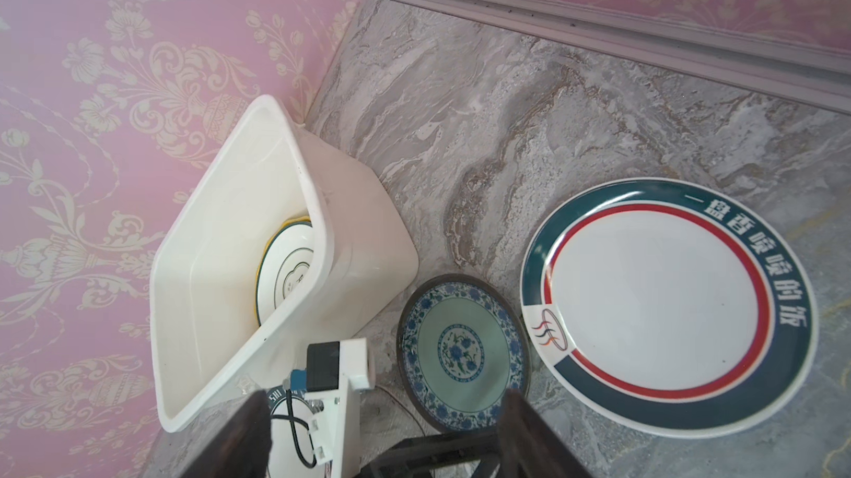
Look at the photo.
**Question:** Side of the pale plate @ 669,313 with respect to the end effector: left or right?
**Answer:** right

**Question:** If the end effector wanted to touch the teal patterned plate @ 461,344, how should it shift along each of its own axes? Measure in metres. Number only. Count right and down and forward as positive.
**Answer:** 0.085, 0.199, 0.216

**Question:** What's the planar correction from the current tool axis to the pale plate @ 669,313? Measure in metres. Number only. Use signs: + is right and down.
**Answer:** 0.224, 0.101

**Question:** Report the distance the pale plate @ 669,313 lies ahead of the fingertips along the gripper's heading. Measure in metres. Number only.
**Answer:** 0.151

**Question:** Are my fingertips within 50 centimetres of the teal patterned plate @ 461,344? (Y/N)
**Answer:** Y

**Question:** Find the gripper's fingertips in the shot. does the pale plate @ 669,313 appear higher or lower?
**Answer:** higher

